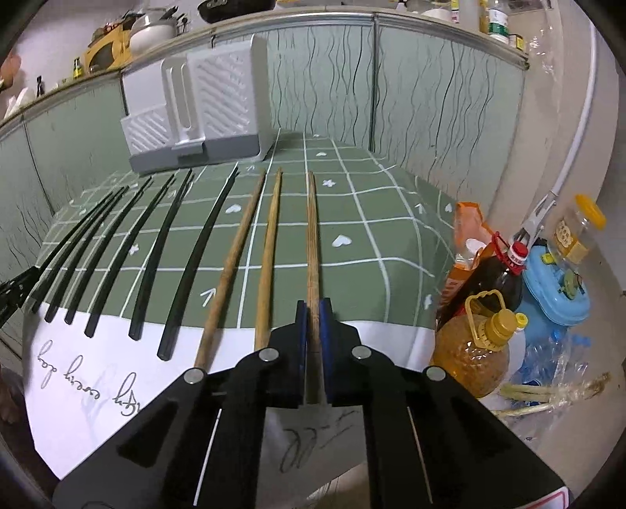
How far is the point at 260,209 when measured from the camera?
22.4 centimetres

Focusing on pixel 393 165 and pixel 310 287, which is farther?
pixel 393 165

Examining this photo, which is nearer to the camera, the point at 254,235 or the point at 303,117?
the point at 254,235

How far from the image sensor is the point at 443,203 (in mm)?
296

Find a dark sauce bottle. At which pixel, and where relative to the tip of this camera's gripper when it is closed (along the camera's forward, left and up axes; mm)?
[505, 274], offset (248, -403, -14)

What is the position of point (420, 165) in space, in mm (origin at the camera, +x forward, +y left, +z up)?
(595, -306, 238)

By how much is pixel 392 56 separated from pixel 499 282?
570 millimetres

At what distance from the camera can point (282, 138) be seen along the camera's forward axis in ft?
1.314

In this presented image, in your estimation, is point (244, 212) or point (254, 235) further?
point (244, 212)

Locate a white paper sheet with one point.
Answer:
(98,376)

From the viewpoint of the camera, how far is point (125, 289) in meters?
0.151

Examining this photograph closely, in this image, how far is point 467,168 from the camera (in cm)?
56.1

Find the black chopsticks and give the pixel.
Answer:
(196,255)

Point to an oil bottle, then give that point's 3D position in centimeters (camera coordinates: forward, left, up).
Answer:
(475, 349), at (27.6, -24.8, -14.8)

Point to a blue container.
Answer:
(556, 290)

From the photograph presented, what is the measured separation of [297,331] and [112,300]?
161mm

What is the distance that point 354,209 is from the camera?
0.223m

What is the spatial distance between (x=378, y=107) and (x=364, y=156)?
30.6 centimetres

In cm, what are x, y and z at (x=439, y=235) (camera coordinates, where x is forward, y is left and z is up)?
(23.5, -14.0, 1.6)

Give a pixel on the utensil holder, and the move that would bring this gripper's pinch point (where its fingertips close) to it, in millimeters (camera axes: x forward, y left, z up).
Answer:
[204, 110], offset (132, 145, 225)

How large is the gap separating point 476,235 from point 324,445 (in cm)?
63.2

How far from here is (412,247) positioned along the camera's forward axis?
18.8 cm

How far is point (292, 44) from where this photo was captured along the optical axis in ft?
1.473
